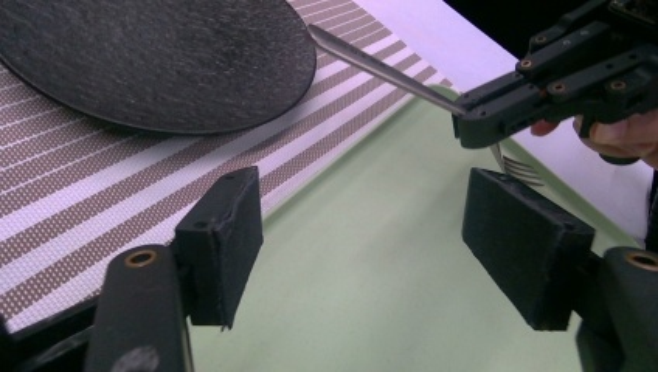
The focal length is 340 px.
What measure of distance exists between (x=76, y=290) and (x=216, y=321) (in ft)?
0.400

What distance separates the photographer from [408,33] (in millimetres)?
399

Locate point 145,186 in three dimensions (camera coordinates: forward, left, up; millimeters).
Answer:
(192, 105, 0)

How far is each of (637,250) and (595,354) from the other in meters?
0.023

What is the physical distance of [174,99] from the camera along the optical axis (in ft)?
0.706

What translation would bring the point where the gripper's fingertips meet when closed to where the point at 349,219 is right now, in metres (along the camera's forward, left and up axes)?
(0.114, -0.004, -0.020)

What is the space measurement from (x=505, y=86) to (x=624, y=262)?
13.9 cm

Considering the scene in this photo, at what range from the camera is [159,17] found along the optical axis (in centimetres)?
25.4

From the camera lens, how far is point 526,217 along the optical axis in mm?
78

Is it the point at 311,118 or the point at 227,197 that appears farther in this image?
the point at 311,118

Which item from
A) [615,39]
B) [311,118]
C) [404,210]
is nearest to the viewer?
[615,39]

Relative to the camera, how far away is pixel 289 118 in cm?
26.0

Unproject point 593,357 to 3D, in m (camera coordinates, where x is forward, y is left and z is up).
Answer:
(0.063, -0.050, -0.032)

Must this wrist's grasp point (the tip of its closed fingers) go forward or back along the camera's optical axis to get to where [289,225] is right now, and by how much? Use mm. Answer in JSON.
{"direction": "forward", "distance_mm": 95}

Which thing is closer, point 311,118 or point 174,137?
point 174,137

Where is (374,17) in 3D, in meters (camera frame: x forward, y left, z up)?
(0.390, -0.053, 0.196)

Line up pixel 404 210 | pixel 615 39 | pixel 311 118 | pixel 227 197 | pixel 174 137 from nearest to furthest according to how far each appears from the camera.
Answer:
pixel 227 197 → pixel 615 39 → pixel 174 137 → pixel 404 210 → pixel 311 118

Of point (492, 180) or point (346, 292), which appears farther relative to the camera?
point (346, 292)

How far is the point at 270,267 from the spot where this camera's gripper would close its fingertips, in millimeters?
99

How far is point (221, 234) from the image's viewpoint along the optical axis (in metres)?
0.072

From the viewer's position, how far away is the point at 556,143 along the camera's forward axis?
1.247 ft

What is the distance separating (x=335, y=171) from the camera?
0.787ft

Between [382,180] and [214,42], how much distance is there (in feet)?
0.554

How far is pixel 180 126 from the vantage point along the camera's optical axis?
196 mm

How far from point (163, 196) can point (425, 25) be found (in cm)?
38.2

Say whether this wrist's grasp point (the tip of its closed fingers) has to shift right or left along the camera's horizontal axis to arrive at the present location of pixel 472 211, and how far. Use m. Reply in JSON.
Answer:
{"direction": "right", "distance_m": 0.033}

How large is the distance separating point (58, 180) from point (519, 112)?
0.790 ft
